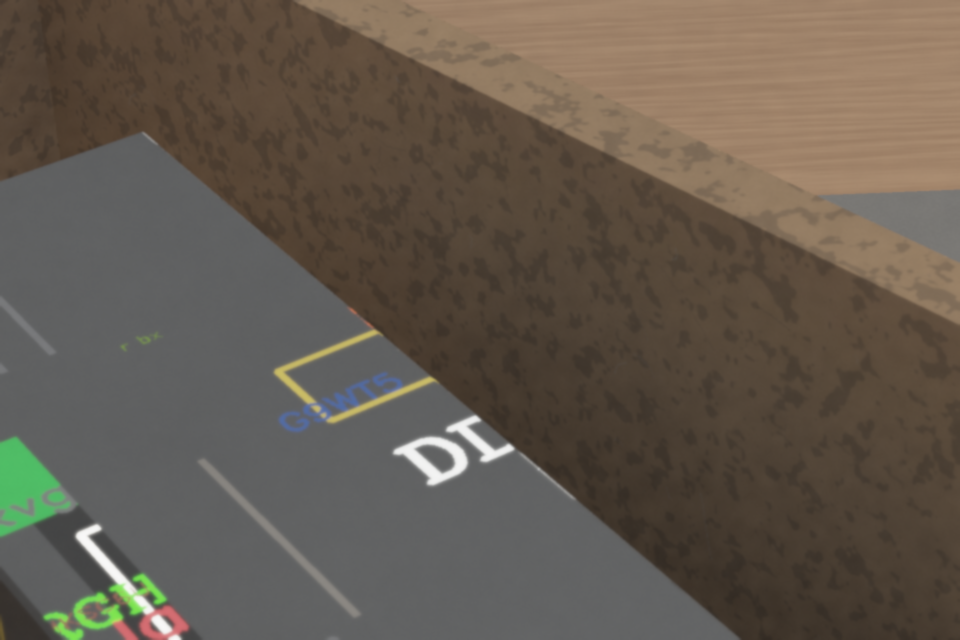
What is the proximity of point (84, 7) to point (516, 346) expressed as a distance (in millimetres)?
114

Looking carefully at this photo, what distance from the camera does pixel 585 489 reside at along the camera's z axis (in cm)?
45.1

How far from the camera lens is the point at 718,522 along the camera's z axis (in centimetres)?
42.8

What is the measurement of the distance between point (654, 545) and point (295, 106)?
96 millimetres

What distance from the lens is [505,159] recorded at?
0.430 metres

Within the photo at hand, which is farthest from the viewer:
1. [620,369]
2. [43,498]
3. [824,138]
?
[824,138]

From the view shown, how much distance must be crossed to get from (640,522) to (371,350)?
3.29 inches

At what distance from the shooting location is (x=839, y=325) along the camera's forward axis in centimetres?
38.8

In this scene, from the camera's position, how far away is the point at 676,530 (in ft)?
1.435

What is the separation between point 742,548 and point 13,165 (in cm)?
17.7

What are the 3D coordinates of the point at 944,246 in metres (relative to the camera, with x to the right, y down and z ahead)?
(0.117, -0.019, 0.698)

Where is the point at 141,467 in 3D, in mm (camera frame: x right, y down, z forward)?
(-44, 19, 356)

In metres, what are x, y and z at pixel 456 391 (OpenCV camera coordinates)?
(-0.004, 0.012, 0.467)

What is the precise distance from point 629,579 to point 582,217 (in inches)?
3.90

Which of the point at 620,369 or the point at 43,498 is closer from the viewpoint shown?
the point at 43,498

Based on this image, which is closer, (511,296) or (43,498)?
(43,498)

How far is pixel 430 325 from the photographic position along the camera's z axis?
1.524 ft

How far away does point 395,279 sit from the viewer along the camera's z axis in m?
0.467

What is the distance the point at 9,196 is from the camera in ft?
1.354

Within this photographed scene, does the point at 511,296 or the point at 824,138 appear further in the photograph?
the point at 824,138

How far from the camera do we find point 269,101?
47.2cm

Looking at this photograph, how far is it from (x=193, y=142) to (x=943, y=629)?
0.171 metres

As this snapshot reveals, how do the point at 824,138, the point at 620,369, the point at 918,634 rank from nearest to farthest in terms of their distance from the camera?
the point at 918,634 < the point at 620,369 < the point at 824,138
